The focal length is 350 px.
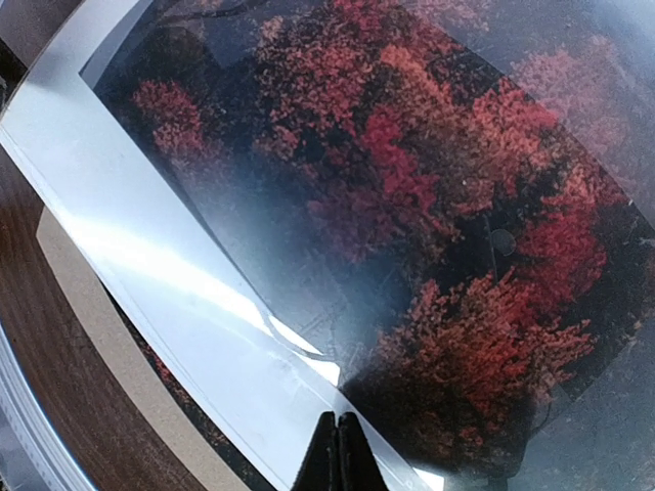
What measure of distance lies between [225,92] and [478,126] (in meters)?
0.075

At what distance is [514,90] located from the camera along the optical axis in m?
0.074

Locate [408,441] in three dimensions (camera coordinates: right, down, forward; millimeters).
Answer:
(22, 58, 89)

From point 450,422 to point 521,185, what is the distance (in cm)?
6.6

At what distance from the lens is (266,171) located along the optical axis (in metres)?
0.096

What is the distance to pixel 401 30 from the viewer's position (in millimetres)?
81

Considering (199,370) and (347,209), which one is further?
(199,370)

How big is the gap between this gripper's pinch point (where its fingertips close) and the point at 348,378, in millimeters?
16

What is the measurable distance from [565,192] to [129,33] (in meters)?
0.170

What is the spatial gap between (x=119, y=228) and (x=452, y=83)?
4.89 inches

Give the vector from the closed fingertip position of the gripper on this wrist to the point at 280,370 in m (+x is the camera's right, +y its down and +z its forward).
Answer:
(-0.017, -0.016, 0.007)

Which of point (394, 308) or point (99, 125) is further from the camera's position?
point (99, 125)

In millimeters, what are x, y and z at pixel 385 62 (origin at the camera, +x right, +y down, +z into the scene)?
(14, -48, 83)

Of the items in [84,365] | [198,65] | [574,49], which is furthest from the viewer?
[84,365]

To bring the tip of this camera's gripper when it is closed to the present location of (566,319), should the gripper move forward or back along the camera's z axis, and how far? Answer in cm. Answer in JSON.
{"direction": "back", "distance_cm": 1.9}

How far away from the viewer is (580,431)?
7.1cm

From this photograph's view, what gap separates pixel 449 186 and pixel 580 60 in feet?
0.172

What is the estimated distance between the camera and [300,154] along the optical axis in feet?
0.305

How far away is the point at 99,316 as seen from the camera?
130 mm

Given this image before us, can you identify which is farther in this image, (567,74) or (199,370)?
(199,370)

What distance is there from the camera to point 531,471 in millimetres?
76

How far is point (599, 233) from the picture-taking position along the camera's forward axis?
0.227 feet

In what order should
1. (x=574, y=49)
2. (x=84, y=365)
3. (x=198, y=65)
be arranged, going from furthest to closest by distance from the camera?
(x=84, y=365) > (x=198, y=65) > (x=574, y=49)

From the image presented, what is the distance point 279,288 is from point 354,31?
77mm

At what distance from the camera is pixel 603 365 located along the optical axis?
2.73 inches

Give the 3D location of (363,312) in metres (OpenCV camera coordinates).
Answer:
(0.008, 0.018, 0.090)

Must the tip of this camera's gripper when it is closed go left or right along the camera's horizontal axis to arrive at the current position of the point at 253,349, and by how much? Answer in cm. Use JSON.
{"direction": "left", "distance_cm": 2.6}
